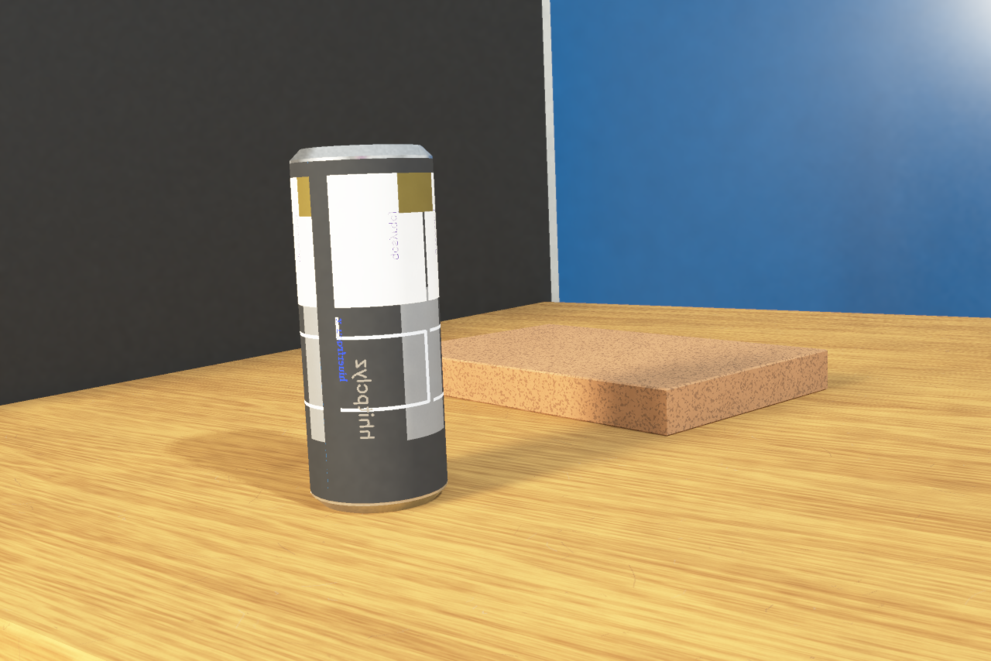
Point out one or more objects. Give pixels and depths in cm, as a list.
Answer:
- can (369, 325): 37.3 cm

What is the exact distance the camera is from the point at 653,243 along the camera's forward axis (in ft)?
6.381

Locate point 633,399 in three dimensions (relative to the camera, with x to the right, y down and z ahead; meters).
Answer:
(0.066, 0.033, 0.498)

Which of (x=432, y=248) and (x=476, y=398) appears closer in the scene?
(x=432, y=248)

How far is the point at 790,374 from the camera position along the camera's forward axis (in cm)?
55.3

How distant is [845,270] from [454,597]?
1564mm

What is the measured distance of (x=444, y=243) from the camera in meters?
0.960

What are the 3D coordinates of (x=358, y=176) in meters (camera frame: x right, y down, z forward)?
(-0.048, -0.054, 0.366)

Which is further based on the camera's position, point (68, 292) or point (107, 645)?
point (68, 292)

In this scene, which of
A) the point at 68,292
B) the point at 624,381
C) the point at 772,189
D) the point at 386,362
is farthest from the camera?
the point at 772,189

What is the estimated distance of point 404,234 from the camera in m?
0.375

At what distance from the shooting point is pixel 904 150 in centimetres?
165.8

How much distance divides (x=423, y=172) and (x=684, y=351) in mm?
256

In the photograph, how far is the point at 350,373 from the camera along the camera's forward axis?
0.376m

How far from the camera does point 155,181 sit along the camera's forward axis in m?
0.710

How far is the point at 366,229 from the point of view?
1.210ft

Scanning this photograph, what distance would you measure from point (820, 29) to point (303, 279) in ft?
5.035

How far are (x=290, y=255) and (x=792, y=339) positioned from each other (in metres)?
0.385
